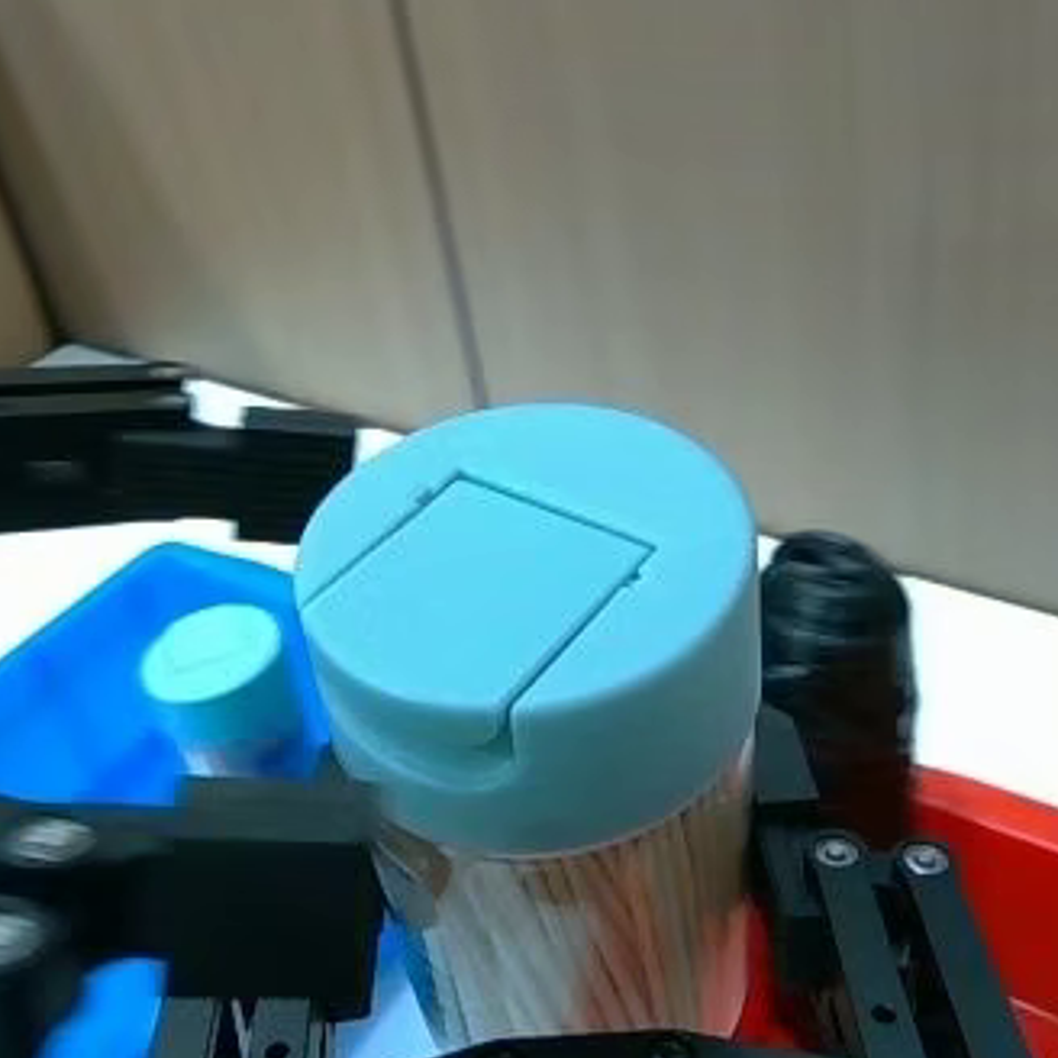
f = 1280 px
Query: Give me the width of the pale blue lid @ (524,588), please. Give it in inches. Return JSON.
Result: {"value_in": 1.6}
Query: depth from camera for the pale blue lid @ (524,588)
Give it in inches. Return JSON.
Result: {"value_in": 4.5}
